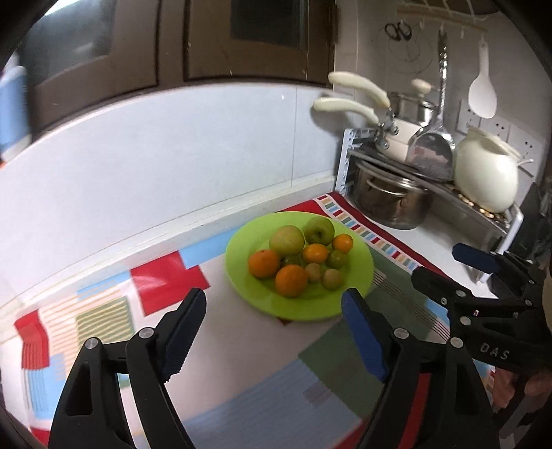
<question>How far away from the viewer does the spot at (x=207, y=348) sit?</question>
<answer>~20.7cm</answer>
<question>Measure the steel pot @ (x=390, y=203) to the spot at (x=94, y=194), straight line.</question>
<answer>~49.3cm</answer>
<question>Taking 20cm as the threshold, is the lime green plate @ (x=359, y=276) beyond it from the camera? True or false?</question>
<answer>true</answer>
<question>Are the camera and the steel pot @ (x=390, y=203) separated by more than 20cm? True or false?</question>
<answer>true</answer>
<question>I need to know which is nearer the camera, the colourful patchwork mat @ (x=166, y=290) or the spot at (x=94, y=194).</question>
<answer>the spot at (x=94, y=194)</answer>
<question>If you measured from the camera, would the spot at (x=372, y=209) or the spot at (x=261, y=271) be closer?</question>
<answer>the spot at (x=261, y=271)</answer>
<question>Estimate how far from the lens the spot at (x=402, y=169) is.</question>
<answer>~32.5cm</answer>
